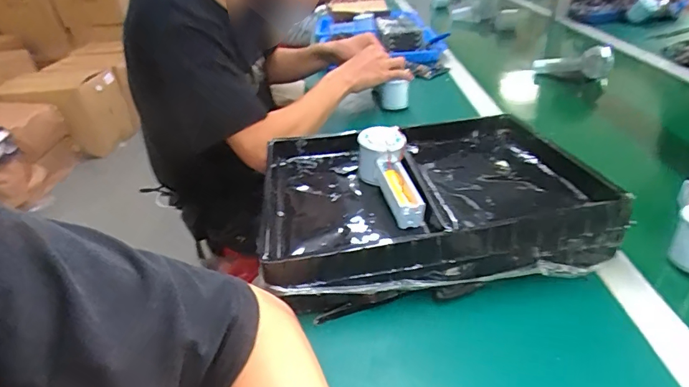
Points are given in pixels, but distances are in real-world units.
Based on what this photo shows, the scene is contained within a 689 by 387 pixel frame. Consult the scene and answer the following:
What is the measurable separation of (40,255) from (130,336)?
6.9 cm

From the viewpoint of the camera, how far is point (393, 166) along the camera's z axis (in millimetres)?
525

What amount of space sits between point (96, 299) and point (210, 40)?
551 mm

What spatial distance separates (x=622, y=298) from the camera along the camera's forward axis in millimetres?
431

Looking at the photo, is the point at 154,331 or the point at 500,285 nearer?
the point at 154,331

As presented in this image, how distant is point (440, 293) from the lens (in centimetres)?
43.2

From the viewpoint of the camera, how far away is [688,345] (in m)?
0.388

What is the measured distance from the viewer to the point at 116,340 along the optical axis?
0.248 m

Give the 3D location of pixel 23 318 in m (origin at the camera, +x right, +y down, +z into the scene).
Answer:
(-0.159, 0.062, 0.214)

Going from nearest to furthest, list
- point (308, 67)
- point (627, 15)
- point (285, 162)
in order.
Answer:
point (285, 162) < point (308, 67) < point (627, 15)

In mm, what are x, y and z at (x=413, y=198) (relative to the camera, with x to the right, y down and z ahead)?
(77, 5, 480)

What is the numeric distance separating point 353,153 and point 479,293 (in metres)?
0.262

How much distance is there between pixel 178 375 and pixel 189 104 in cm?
64.2

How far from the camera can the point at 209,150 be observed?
0.880 metres

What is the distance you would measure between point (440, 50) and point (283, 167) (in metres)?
0.670

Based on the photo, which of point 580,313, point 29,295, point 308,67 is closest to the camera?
point 29,295

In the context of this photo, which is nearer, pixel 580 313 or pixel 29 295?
pixel 29 295

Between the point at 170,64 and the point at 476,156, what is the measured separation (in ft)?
1.860

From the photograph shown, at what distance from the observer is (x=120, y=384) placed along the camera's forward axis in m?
0.251

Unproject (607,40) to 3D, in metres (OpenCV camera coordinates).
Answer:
(0.828, -0.481, 1.362)

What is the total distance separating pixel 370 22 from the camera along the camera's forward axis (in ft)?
4.305

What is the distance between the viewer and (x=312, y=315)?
1.418ft

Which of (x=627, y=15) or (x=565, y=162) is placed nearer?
(x=565, y=162)
